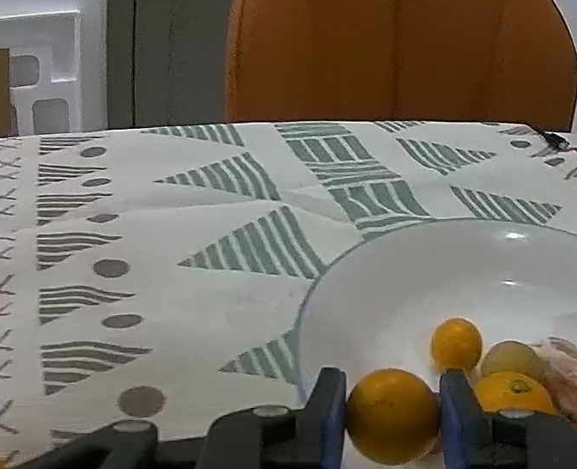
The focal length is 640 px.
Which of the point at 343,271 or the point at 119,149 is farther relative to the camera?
the point at 119,149

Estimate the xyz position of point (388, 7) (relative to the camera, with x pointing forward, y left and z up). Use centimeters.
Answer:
(73.7, -11.6, 27.7)

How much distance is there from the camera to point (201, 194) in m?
0.383

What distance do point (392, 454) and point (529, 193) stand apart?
33.0cm

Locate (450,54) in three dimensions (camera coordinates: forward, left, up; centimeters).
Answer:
(77.0, -20.1, 23.0)

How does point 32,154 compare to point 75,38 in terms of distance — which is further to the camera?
point 75,38

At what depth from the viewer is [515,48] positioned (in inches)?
29.88

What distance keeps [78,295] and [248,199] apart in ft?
0.415

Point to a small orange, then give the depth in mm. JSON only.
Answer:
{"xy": [392, 416], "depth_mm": 131}

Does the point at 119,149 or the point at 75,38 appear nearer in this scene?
the point at 119,149

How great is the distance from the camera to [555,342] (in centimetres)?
25.6

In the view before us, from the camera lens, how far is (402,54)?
0.765m

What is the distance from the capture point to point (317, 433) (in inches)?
4.15

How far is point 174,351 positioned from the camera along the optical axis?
0.269 meters

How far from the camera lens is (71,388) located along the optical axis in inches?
9.58

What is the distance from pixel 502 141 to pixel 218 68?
126.4cm

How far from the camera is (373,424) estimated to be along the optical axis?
0.131 metres

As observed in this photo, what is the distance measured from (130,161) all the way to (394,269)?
0.699ft
